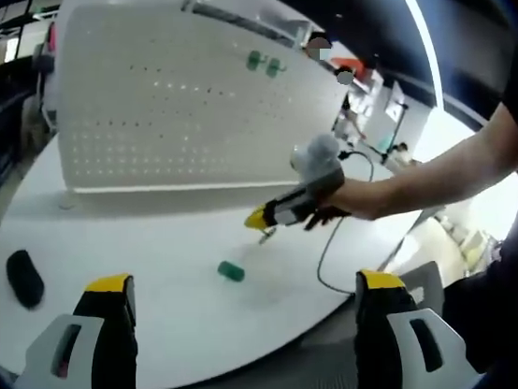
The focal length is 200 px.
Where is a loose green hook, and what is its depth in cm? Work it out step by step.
Position in the image: (231, 272)
Endpoints: (218, 265), (243, 277)
Size in pixels = √((243 − 218)² + (277 − 265)²) = 28 px
True size ≈ 4.4 cm
Distance from the camera = focal length × true size ÷ size in pixels = 200 × 4.4 ÷ 28 = 31.4 cm
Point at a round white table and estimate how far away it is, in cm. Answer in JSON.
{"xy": [128, 235], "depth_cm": 29.5}
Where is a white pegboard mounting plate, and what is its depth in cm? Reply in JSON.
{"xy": [194, 104], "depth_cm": 35.3}
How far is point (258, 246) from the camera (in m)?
0.37
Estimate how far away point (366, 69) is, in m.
3.52
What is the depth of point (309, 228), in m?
0.32
